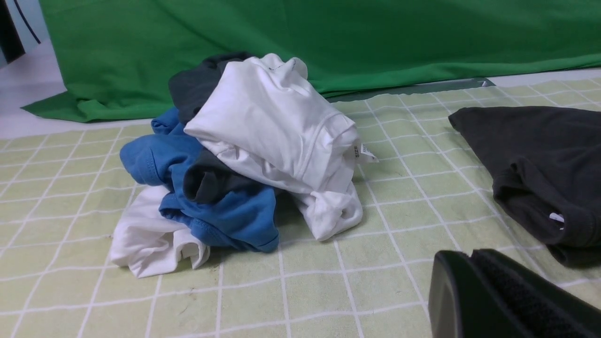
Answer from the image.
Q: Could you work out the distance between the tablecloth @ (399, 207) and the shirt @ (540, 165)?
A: 12.3 cm.
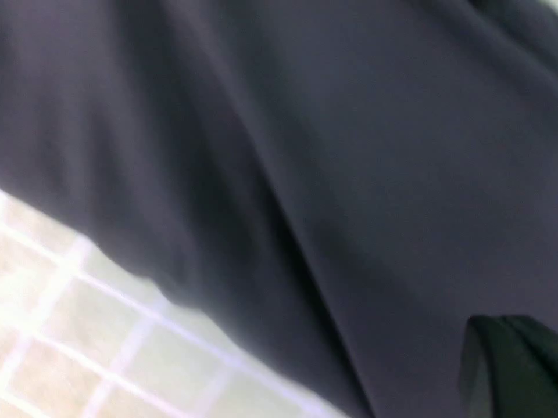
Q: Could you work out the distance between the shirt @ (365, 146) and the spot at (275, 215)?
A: 4.7 cm.
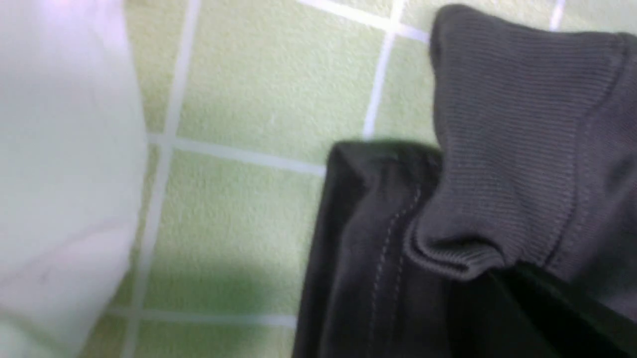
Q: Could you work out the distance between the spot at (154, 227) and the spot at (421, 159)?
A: 6.6 cm.
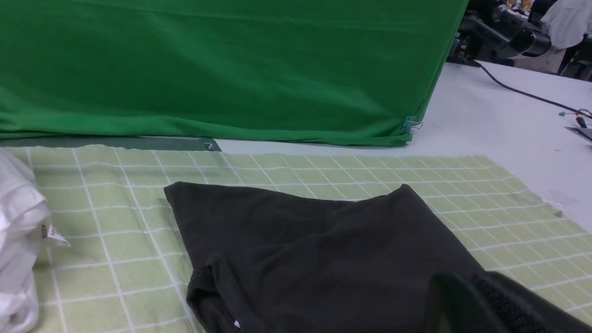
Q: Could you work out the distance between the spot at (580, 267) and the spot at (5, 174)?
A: 72.5 cm.
